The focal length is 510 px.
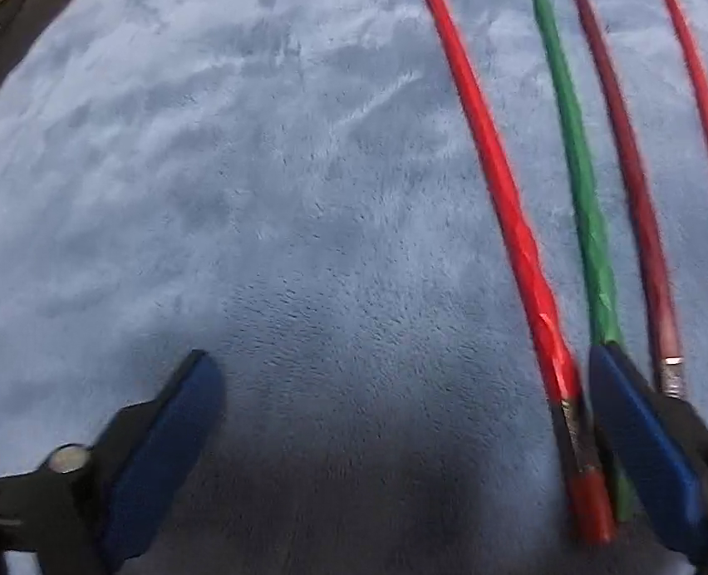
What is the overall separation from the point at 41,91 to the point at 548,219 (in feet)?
0.66

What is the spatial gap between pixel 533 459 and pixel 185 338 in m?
0.10

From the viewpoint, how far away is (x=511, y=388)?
4.87 inches

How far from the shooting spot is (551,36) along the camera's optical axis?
0.16 meters

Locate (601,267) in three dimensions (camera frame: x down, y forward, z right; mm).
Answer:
(-4, 129, 67)

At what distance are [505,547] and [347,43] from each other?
167 mm

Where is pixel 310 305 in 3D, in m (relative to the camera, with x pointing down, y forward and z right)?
(0.005, 0.134, -0.011)

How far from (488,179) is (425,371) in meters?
0.06

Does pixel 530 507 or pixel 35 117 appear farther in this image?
pixel 35 117

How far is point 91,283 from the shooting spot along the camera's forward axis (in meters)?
0.14

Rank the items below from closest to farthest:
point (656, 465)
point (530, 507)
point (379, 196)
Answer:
point (656, 465)
point (530, 507)
point (379, 196)

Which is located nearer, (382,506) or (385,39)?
(382,506)

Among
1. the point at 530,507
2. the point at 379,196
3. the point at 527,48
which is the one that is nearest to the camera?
the point at 530,507

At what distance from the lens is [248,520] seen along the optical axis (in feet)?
0.38

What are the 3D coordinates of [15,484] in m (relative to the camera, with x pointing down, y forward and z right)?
(0.035, 0.068, -0.057)

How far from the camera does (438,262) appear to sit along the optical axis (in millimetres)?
136

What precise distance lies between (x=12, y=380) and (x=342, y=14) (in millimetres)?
173

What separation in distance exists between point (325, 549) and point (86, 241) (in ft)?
0.36

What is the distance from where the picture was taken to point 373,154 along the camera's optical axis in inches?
5.84

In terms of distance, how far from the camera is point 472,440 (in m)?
0.12

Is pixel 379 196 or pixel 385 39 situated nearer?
pixel 379 196

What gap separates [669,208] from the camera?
138mm

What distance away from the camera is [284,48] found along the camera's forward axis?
16.8 centimetres
